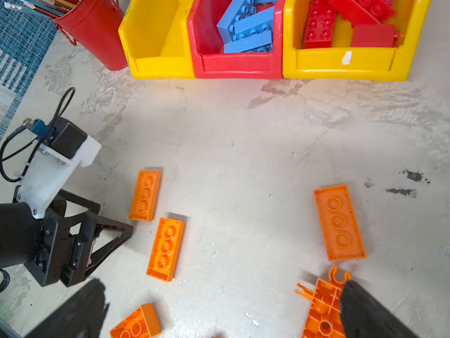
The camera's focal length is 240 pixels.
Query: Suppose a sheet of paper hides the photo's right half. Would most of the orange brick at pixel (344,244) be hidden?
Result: Yes.
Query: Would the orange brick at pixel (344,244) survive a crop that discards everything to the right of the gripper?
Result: No.
